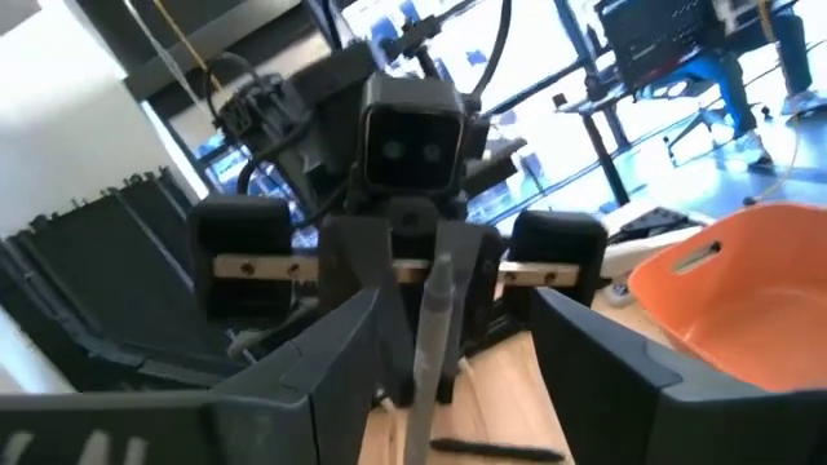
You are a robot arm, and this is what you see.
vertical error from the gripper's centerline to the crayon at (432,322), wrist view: down: 0.012 m
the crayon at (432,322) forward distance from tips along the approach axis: 0.010 m
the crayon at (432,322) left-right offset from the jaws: left: 0.007 m
